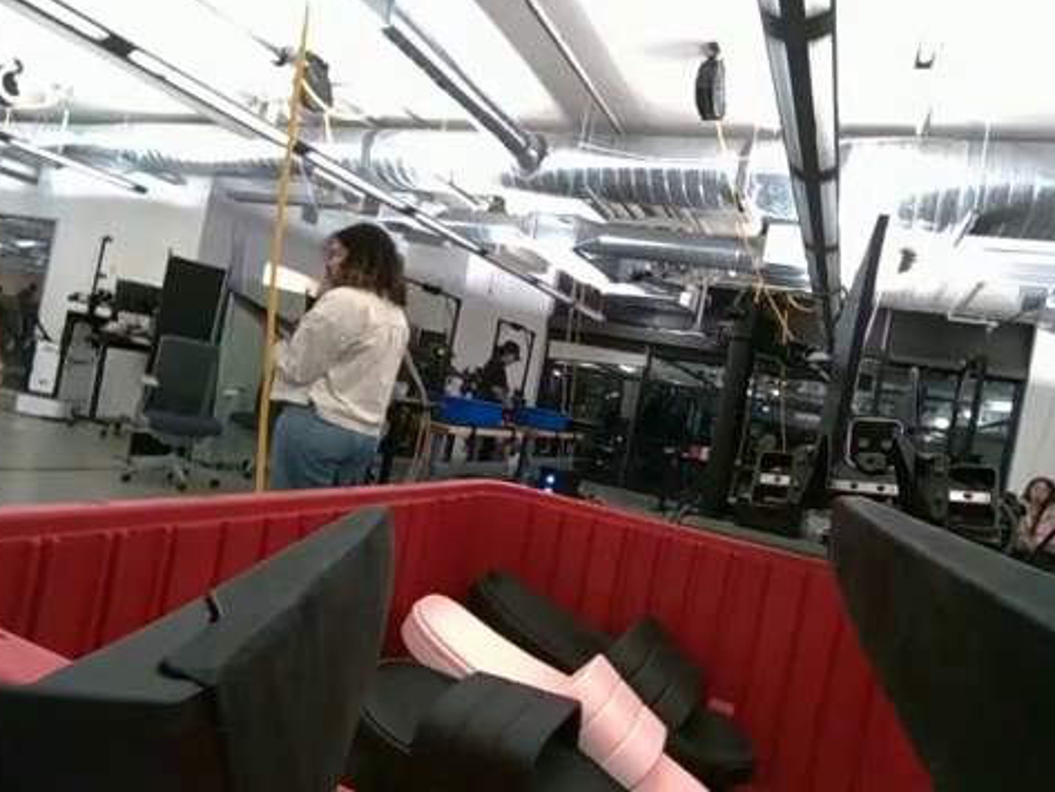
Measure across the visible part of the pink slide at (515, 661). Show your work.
Physical span ≈ 19.5 cm
Opposite edges: (418, 603), (664, 752)
Span in pixels = √((664 − 418)² + (752 − 603)²) = 288 px
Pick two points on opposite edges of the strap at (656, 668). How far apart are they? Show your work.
Physical span ≈ 7.7 cm
Opposite edges: (622, 635), (695, 707)
Span in pixels = √((695 − 622)² + (707 − 635)²) = 103 px
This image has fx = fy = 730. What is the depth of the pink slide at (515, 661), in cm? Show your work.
Depth = focal length × physical span ÷ span in pixels = 730 × 19.5 ÷ 288 = 49.4 cm
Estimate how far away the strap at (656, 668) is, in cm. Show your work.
Depth = focal length × physical span ÷ span in pixels = 730 × 7.7 ÷ 103 = 54.6 cm
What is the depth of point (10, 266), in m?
5.795
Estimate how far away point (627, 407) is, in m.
5.998
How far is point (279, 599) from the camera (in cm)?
7.3
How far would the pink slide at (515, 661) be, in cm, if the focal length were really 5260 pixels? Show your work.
Depth = focal length × physical span ÷ span in pixels = 5260 × 19.5 ÷ 288 = 356.1 cm
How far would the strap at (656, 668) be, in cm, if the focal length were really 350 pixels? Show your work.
Depth = focal length × physical span ÷ span in pixels = 350 × 7.7 ÷ 103 = 26.2 cm
